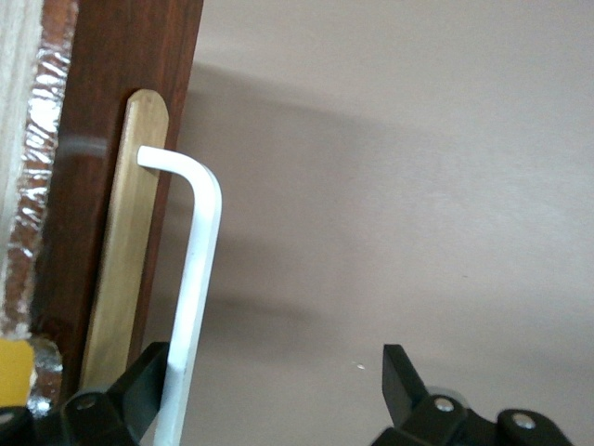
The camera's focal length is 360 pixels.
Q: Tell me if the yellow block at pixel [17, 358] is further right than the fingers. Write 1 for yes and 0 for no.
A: 0
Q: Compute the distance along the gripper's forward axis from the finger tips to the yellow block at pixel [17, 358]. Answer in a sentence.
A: The axial distance from the jaws to the yellow block at pixel [17, 358] is 1.2 cm.
